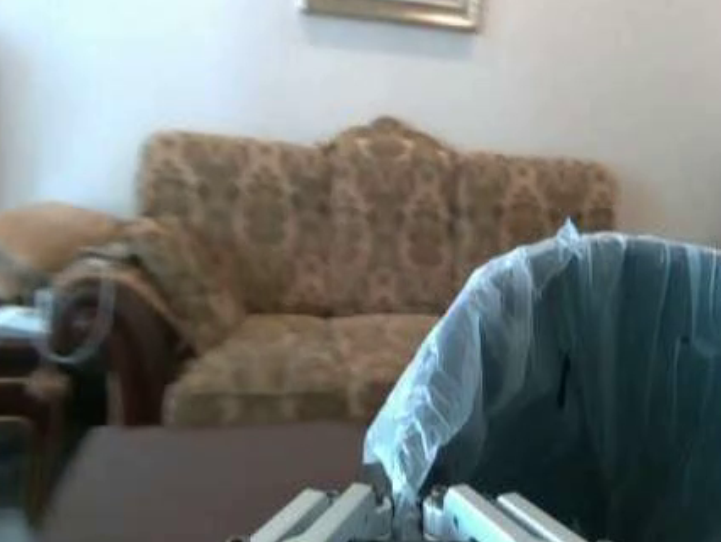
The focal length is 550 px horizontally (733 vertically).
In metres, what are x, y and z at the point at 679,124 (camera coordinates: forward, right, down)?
(2.841, 1.662, -0.572)

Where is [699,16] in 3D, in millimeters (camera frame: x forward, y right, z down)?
(2783, 1728, -973)

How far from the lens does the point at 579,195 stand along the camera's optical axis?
95.71 inches

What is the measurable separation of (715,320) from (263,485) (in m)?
0.911

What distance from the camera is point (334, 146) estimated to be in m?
2.355

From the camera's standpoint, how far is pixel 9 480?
6.500 feet

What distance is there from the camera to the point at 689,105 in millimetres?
2837

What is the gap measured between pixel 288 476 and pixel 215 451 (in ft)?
0.599

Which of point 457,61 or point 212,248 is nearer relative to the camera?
point 212,248

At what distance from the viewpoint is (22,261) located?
1.847 m

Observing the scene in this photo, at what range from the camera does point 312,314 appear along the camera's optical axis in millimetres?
2238

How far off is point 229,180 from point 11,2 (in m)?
1.038

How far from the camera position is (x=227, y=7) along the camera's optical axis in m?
2.401

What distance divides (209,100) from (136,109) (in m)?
0.303

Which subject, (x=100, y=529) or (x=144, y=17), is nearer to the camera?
(x=100, y=529)

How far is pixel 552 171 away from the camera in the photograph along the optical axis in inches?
95.69

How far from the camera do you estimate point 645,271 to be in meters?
0.285

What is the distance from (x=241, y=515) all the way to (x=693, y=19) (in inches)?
115.12

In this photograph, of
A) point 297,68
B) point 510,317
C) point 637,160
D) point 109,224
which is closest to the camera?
point 510,317

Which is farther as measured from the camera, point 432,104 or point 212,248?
point 432,104

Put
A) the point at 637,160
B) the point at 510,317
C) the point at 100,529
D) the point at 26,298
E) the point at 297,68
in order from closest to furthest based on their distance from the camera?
the point at 510,317, the point at 100,529, the point at 26,298, the point at 297,68, the point at 637,160

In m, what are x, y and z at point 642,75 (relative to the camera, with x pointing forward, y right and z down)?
(2.769, 1.424, -0.742)

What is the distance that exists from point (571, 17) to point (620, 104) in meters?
0.421
